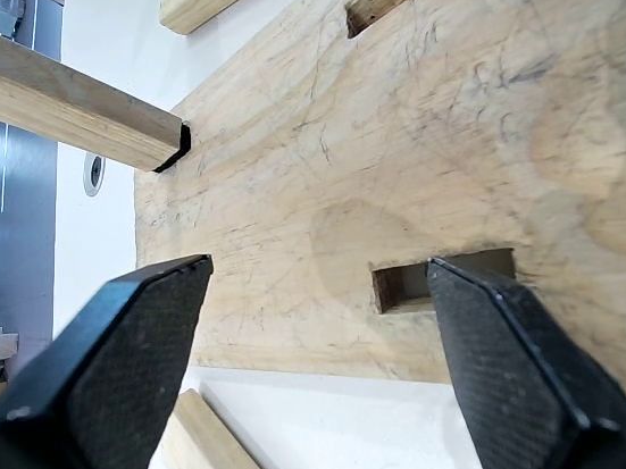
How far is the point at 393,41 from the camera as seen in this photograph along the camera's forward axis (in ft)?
0.36

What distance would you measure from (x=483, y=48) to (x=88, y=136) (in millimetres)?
178

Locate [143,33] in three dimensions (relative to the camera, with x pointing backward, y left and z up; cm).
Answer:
(-29.3, 13.7, 16.3)

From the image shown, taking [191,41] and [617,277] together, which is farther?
[191,41]

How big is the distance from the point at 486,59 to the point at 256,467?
18.5 centimetres

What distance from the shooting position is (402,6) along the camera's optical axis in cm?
11.0

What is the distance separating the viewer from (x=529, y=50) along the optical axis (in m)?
0.09

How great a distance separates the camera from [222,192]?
0.17m

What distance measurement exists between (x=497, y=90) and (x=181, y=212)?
0.512 ft

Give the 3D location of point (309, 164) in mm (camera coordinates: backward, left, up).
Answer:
(-131, 1, 26)

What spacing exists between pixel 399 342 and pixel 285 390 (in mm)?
81

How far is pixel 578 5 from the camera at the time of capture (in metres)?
0.08

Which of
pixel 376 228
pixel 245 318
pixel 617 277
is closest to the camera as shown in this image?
pixel 617 277

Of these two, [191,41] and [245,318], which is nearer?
[245,318]

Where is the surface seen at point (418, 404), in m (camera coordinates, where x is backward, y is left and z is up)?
(-0.116, -0.037, -0.059)

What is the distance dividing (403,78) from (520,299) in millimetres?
76

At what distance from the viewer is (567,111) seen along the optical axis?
0.08 meters

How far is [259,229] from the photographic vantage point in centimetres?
14.7

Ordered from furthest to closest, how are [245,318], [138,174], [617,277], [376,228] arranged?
1. [138,174]
2. [245,318]
3. [376,228]
4. [617,277]

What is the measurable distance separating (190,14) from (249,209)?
150mm

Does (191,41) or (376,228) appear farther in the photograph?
(191,41)

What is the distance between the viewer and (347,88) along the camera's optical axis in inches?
4.80

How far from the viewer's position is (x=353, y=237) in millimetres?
116
